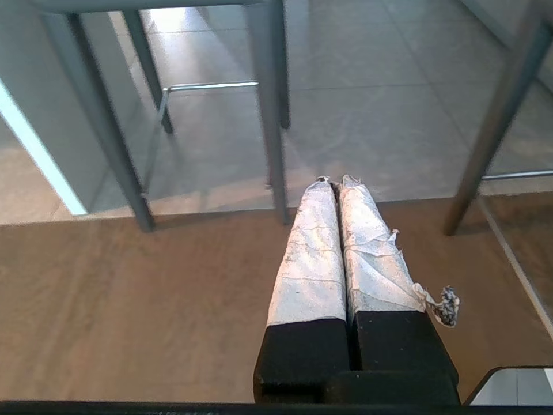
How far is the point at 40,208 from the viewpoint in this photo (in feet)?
3.55

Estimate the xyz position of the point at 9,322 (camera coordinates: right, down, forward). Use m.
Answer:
(-0.585, 0.253, 0.849)

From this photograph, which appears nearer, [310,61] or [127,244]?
[127,244]

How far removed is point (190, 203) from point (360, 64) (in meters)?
0.98

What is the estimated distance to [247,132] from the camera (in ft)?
4.15

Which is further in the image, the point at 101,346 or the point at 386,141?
the point at 386,141

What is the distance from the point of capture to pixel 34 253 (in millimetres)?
975

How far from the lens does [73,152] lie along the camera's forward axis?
1.00 meters

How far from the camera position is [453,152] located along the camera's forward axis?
1.13 metres

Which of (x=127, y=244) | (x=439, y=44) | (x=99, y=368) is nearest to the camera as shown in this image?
(x=99, y=368)

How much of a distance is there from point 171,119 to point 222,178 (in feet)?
1.28

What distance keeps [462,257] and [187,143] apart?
893 millimetres

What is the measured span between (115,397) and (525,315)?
2.817 feet

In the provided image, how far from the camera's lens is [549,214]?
36.79 inches

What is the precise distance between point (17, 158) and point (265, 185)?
821 millimetres

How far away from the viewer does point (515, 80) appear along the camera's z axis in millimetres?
599

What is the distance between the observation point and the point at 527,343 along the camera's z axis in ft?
2.36

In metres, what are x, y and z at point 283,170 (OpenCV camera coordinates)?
(0.019, -0.085, 0.857)

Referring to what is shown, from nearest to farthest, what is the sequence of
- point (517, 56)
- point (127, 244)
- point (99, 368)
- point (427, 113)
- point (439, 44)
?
point (517, 56) → point (99, 368) → point (127, 244) → point (427, 113) → point (439, 44)

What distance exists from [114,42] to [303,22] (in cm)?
99.6

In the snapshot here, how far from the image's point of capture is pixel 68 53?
655mm

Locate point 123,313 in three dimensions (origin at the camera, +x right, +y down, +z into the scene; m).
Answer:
(-0.336, 0.234, 0.842)

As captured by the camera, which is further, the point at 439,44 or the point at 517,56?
the point at 439,44
